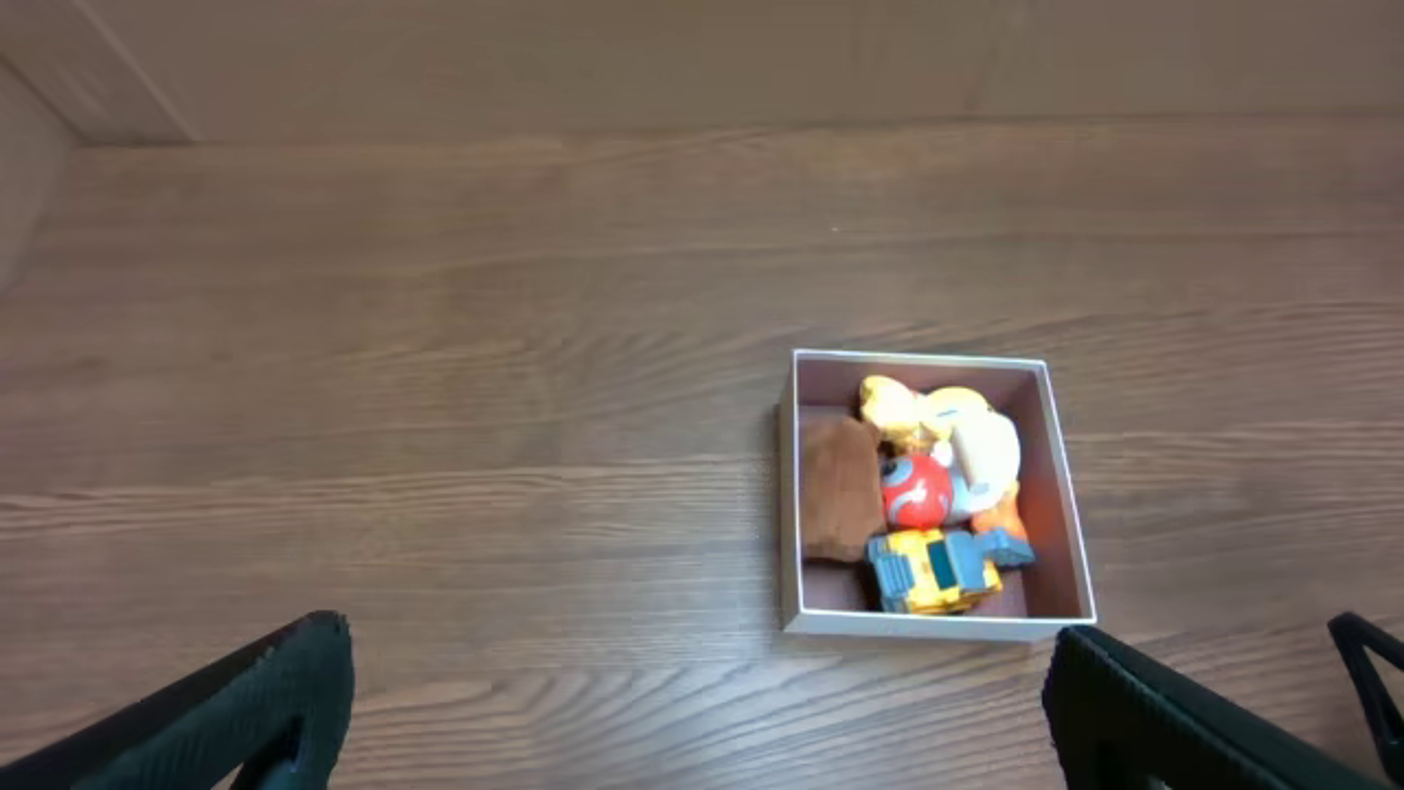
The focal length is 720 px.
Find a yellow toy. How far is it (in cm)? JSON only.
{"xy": [933, 569], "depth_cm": 47.2}
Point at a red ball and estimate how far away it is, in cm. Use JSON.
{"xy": [918, 492], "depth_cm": 50.3}
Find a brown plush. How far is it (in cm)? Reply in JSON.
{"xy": [841, 492], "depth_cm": 48.9}
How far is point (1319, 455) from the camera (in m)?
0.61
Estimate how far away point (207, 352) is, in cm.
60.8
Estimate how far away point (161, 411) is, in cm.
58.4
